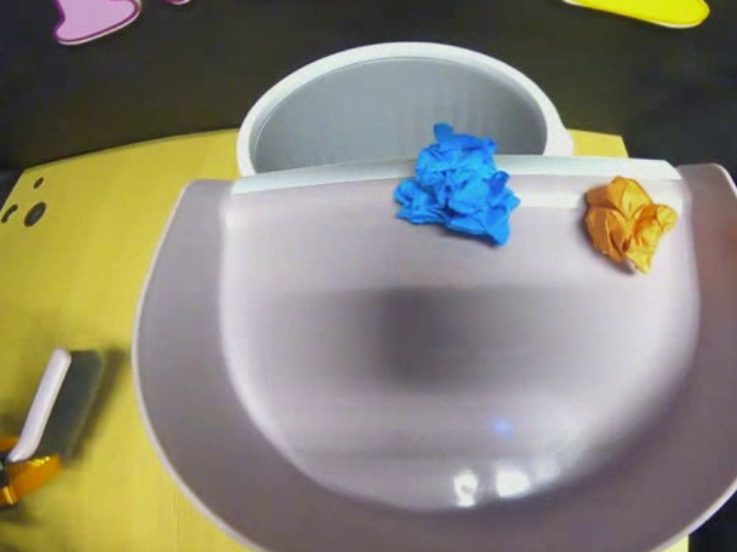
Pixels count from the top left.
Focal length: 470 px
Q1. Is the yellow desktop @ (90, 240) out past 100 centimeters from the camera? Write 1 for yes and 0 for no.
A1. 0

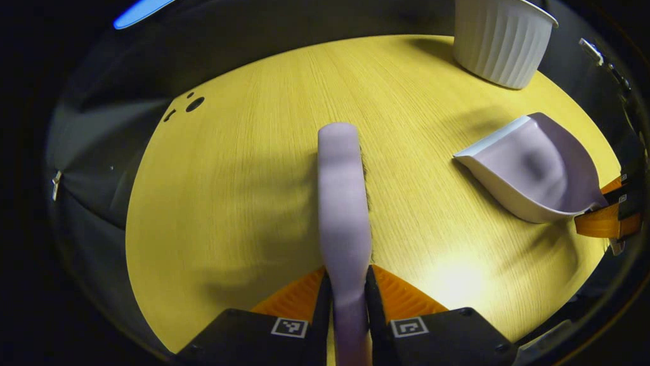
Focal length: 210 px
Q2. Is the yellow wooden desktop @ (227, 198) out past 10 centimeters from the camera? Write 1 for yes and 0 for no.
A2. 1

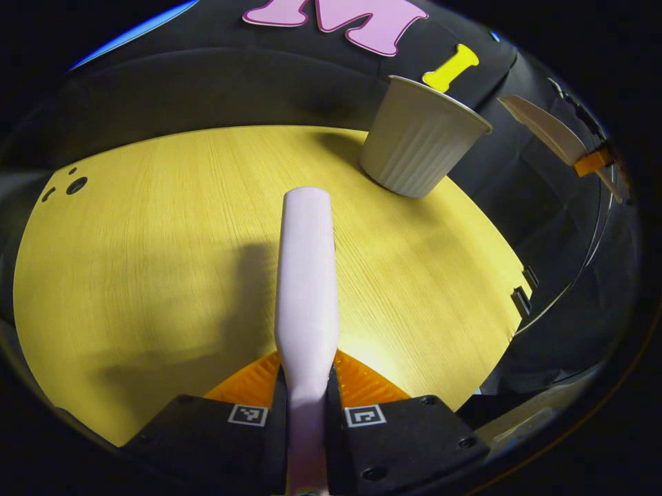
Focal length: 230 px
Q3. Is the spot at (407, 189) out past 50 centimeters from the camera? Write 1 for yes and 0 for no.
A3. 0

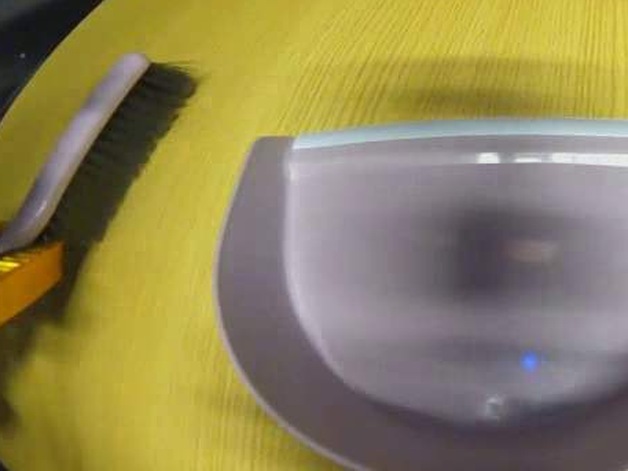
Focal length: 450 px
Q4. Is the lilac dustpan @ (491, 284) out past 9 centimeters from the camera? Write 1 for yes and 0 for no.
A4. 1

